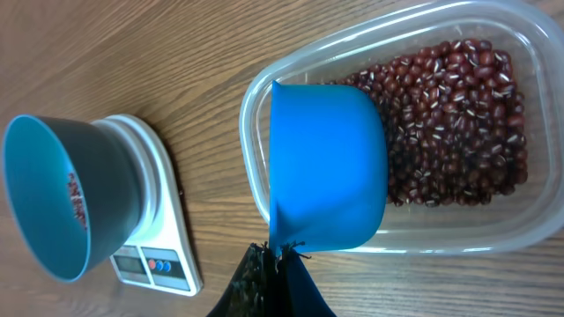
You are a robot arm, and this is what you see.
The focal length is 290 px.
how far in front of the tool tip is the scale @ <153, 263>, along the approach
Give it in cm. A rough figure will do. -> 19 cm
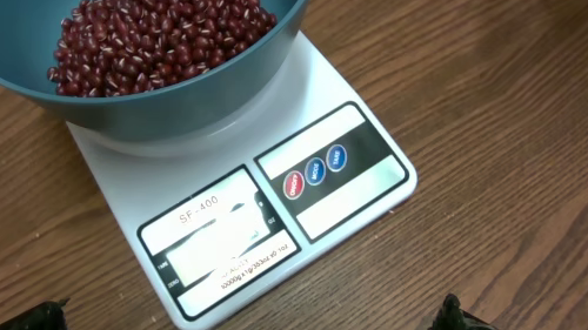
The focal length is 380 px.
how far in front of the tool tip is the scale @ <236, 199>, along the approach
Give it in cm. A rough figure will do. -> 11 cm
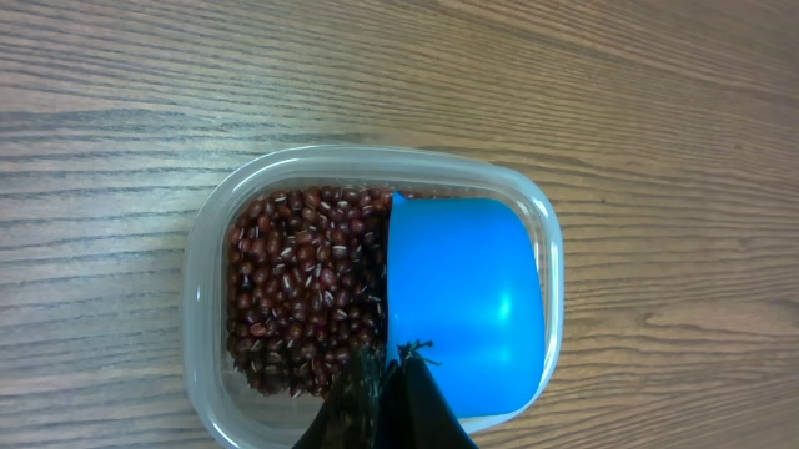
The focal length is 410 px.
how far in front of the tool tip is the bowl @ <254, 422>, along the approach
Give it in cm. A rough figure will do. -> 3 cm
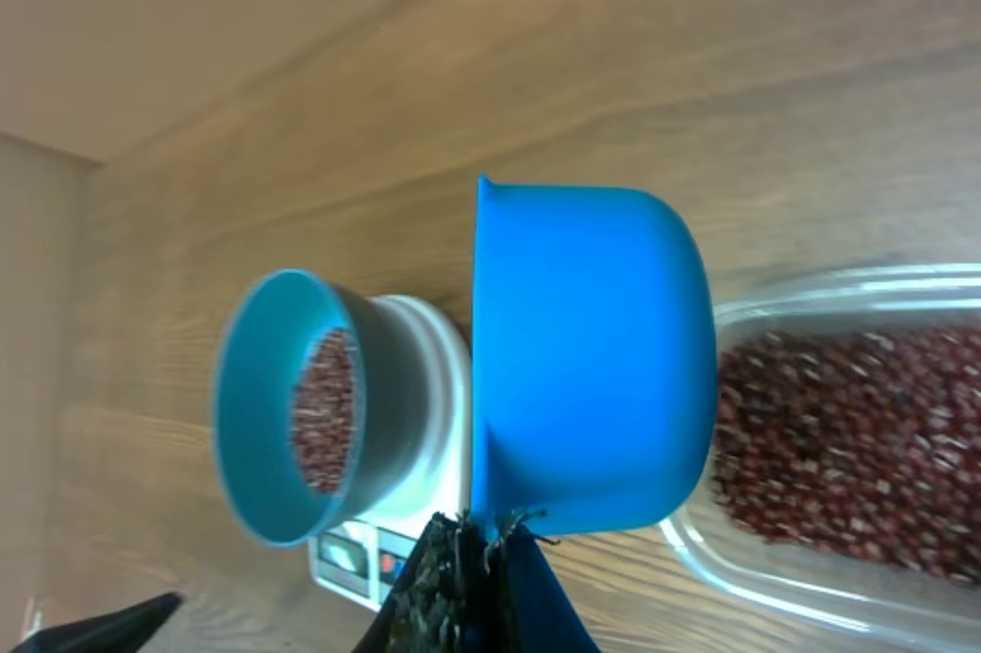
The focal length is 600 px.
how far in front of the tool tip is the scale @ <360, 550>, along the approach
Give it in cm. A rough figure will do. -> 25 cm
